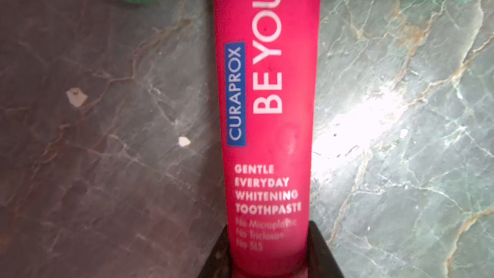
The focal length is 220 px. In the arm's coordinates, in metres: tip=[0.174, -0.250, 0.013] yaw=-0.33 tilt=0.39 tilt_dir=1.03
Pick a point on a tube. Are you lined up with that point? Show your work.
Tube: pixel (266, 16)
Going straight down, the gripper lands at: (270, 233)
Offset right in the image ~ -0.003 m
Offset up in the image ~ 0.079 m
Image right, in the arm's axes = (cos(yaw), sin(yaw)) = (cos(-0.33), sin(-0.33)) = (0.946, -0.324)
Image up, in the arm's axes = (-sin(yaw), cos(yaw)) = (0.324, 0.946)
Move = offset right * image right + offset up * image up = -0.003 * (0.946, -0.324) + 0.079 * (0.324, 0.946) = (0.023, 0.076) m
New position = tip + move = (0.174, -0.250) + (0.023, 0.076) = (0.197, -0.174) m
Distance to move = sqrt(0.023**2 + 0.076**2) = 0.079 m
Lined up (within 0.02 m)? 0.079 >= 0.02, so no
